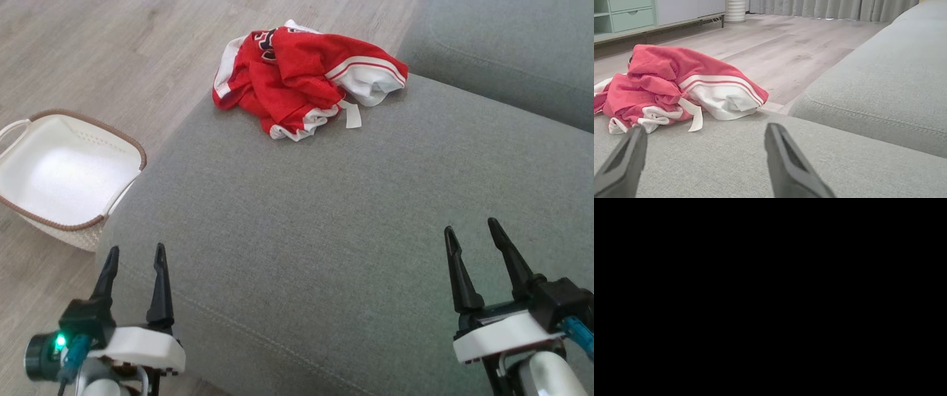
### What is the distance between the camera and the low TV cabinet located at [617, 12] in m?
2.1

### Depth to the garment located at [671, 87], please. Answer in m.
0.4

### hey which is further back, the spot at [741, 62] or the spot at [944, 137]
spot at [741, 62]

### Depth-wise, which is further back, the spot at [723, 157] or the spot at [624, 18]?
spot at [624, 18]

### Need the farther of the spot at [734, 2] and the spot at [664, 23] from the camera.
spot at [734, 2]

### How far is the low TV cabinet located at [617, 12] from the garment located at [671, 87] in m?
2.1

